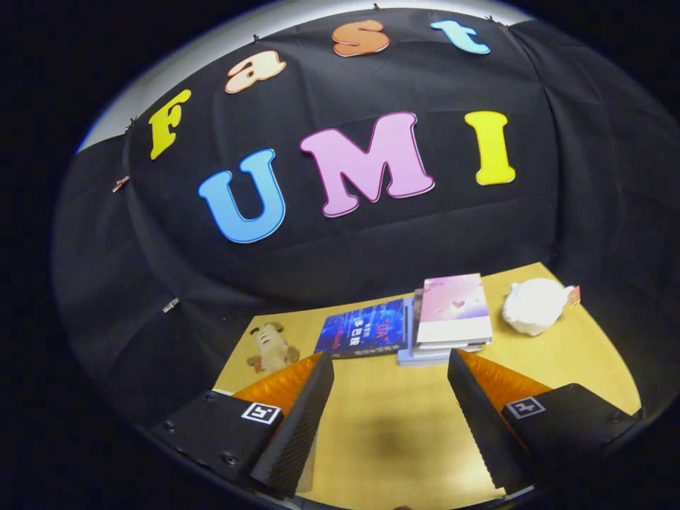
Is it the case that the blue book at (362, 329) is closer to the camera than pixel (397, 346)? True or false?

false

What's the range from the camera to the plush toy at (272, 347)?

approximately 24.7 in

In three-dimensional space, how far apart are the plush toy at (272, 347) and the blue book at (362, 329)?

approximately 11.2 in

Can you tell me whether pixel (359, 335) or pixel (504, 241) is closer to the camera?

pixel (359, 335)

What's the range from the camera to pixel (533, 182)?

approximately 21.7 in

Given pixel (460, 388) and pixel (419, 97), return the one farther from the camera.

pixel (419, 97)

